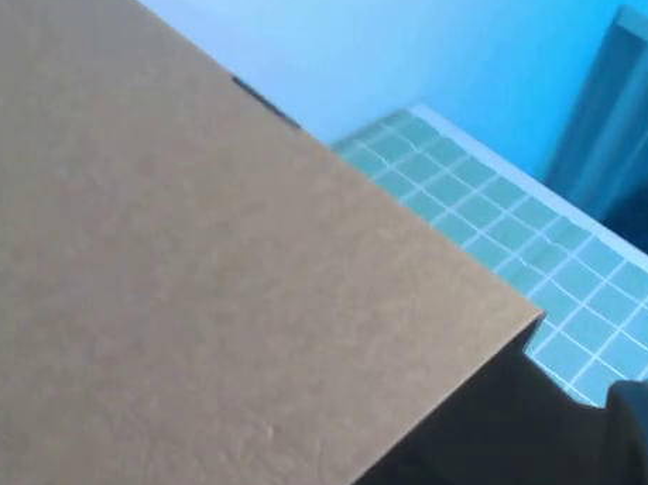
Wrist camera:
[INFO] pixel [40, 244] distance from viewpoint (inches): 14.2
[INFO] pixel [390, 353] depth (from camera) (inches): 13.8
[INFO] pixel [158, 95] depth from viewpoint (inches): 17.4
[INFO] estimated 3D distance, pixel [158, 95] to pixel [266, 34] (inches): 11.4
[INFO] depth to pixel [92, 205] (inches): 15.0
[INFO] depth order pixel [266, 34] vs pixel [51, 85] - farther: pixel [266, 34]
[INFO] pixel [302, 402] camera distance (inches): 12.9
